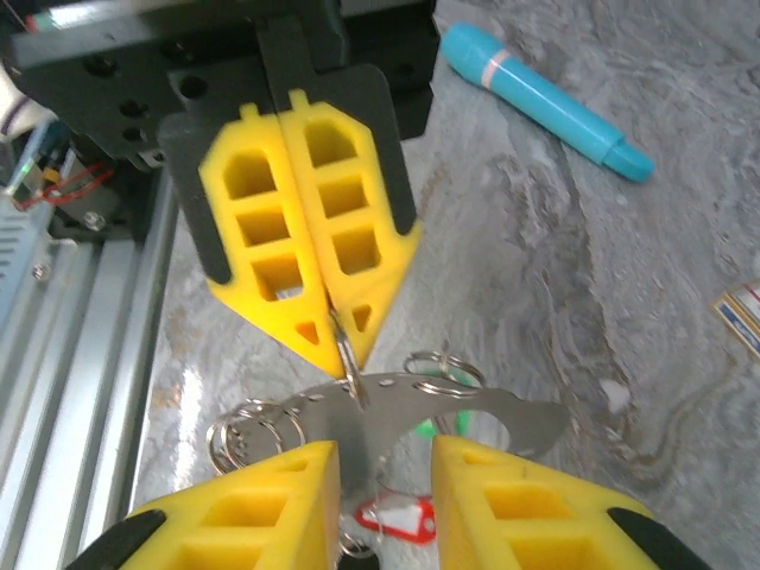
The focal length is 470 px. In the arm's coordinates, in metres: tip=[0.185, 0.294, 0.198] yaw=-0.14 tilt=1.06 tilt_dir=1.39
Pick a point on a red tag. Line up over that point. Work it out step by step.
Red tag: at (407, 517)
Spot straight below the gripper: (361, 552)
Offset right in the picture ≈ 0.025 m
Offset up in the picture ≈ 0.017 m
Picture right, in the arm's axes = (cos(yaw), sin(yaw)) = (cos(-0.14), sin(-0.14)) = (0.990, -0.140)
Picture up, in the arm's axes = (-sin(yaw), cos(yaw)) = (0.140, 0.990)
Move = offset right × picture right + offset up × picture up = 0.025 × (0.990, -0.140) + 0.017 × (0.140, 0.990) = (0.027, 0.013) m
New position = tip + move = (0.185, 0.294) + (0.027, 0.013) = (0.212, 0.307) m
Length of the move = √(0.027² + 0.013²) = 0.030 m
Lined up to begin with (within 0.02 m)? 0.030 ≥ 0.02, so no
